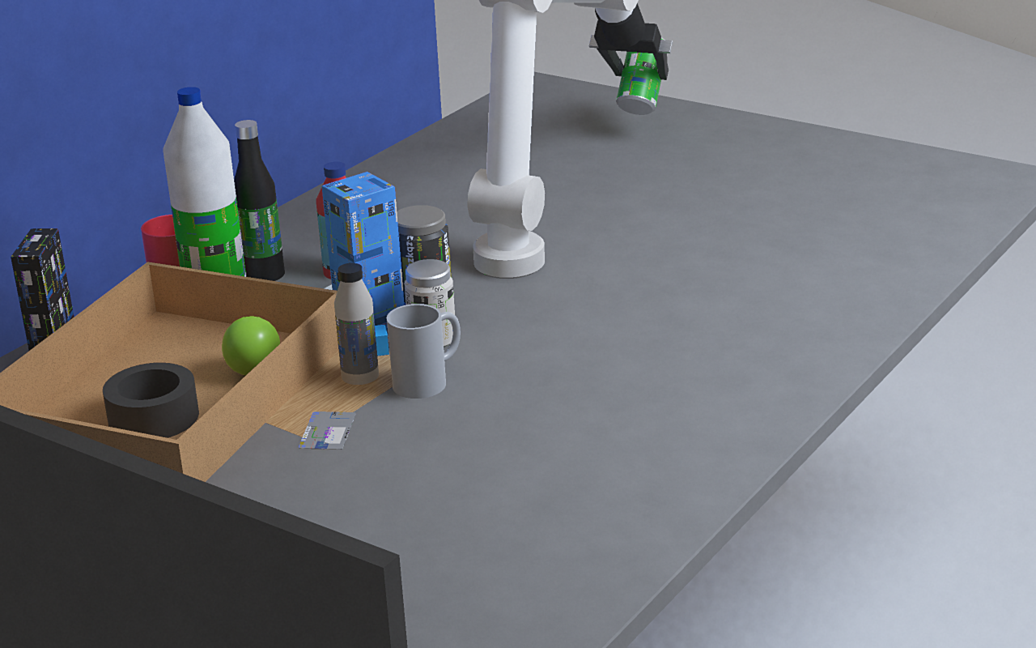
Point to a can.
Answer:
[639,83]

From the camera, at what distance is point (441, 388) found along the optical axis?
219.7 centimetres

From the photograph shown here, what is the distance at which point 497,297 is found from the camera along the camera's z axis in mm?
2425

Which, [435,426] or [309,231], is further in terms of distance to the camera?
[309,231]

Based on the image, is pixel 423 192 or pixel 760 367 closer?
pixel 760 367

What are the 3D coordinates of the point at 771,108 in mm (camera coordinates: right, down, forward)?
(745, -631, 5138)

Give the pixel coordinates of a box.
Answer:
(366, 237)

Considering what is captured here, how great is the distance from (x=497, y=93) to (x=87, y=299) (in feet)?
2.574

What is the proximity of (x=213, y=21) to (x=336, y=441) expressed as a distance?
101.1 cm

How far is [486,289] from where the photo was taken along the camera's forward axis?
2448 millimetres

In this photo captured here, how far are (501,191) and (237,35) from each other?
702mm

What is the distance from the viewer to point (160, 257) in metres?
2.435

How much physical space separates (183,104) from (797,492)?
60.95 inches

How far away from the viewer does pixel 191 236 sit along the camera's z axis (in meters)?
2.359

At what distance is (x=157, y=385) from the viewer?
218.6 centimetres

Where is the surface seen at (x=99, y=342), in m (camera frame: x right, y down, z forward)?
(-0.552, 0.024, 2.308)

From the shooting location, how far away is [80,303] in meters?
2.738

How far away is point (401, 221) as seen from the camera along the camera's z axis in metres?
2.309

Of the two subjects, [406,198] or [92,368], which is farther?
[406,198]
